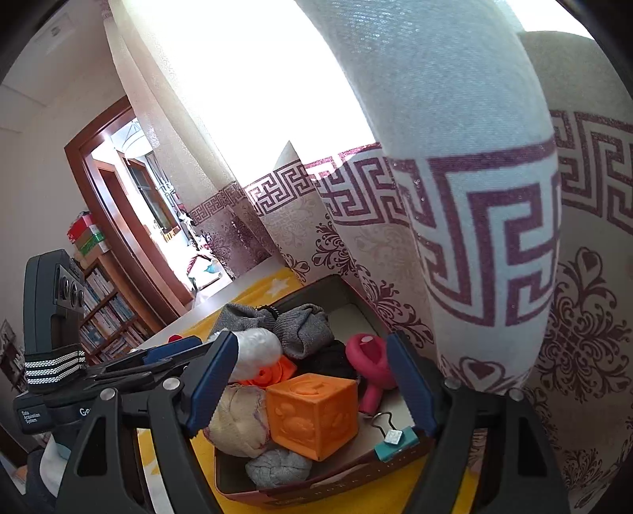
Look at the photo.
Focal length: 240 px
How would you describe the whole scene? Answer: Black gripper fingers with blue pads reach toward an open box filled with colorful odds and ends, resting on a yellow and white cloth. A light curtain with purple Greek key bands and scroll motifs hangs beside it in front of a bright window. In the background there is a brown-framed doorway and a shelf full of books.
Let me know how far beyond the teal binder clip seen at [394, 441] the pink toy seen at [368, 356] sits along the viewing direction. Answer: 10.2 centimeters
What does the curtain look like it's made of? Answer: Woven fabric
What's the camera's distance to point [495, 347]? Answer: 5.9 centimeters
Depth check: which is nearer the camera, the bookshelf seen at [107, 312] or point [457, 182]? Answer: point [457, 182]
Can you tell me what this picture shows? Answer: A robotic gripper is positioned over an open box of small items, including an orange block, a pink object and rolled-up fabric, beside a patterned curtain.
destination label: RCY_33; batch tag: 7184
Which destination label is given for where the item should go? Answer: The destination label is RCY_33.
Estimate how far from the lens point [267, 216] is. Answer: 32.8 centimeters
